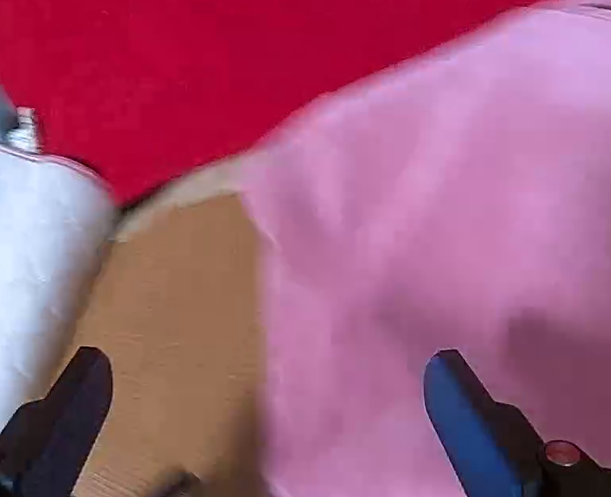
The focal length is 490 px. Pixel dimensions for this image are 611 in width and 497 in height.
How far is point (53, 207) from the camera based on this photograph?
26.68 inches

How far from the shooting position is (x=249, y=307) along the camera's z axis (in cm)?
43.4

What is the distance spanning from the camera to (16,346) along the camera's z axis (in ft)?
2.013

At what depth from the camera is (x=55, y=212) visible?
67.4 centimetres
